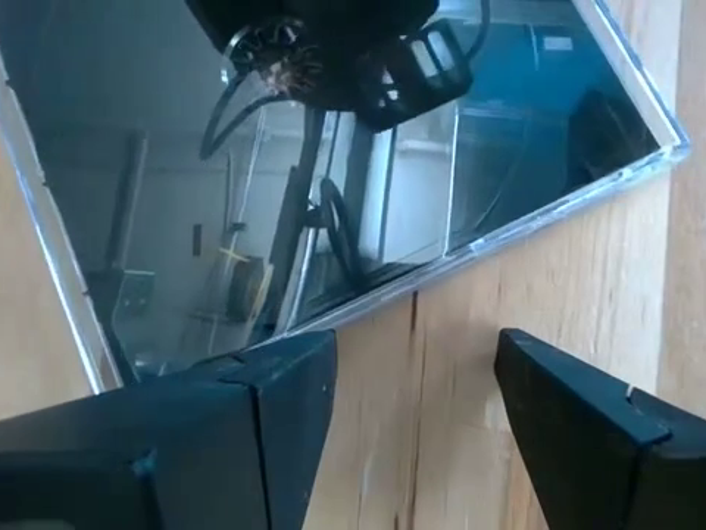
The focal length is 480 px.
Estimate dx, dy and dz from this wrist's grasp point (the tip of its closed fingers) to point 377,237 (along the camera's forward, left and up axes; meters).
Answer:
(0.001, 0.010, 0.025)

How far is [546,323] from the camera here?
0.333ft

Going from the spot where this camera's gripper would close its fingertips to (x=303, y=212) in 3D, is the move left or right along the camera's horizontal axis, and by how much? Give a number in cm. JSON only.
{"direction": "left", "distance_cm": 2.7}

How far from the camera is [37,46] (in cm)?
12.8

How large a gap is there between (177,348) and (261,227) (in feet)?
0.113

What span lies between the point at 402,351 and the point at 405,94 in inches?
2.37

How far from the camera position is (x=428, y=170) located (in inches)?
4.31

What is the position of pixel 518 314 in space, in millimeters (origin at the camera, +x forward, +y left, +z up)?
(103, -36, -11)

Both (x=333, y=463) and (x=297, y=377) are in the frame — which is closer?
(x=297, y=377)

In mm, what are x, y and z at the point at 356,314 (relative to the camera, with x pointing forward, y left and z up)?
(108, -1, -11)

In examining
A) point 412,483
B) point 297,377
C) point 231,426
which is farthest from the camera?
point 412,483

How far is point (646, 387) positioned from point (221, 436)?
0.290 feet

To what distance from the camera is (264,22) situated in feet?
0.394

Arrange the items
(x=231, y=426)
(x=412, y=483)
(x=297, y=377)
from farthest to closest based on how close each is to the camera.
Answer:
(x=412, y=483) > (x=297, y=377) > (x=231, y=426)

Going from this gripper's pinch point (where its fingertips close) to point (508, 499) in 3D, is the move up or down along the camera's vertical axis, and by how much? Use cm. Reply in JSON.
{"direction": "down", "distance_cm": 3.0}

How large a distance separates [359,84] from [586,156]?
0.055 meters

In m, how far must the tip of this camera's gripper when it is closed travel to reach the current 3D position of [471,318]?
0.013

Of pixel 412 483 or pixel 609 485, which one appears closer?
pixel 609 485

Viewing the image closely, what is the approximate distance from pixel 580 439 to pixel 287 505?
0.149 feet

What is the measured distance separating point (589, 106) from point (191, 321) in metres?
0.105

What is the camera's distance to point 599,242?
0.102 metres

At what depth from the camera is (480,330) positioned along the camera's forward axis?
10.3 centimetres

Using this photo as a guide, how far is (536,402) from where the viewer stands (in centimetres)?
8.4

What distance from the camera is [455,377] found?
0.103 meters

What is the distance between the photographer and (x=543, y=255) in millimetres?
103

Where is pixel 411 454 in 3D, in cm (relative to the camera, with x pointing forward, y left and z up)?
(10.2, -1.3, -4.1)

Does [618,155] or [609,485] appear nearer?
[609,485]
